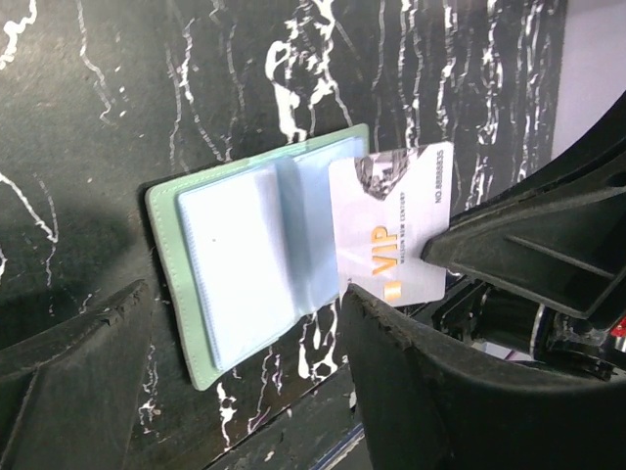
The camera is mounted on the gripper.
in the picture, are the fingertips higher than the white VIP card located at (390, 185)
no
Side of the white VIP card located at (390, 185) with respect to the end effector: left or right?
right
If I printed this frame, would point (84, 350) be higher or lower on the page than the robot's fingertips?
lower
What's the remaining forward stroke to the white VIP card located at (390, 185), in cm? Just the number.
5.4
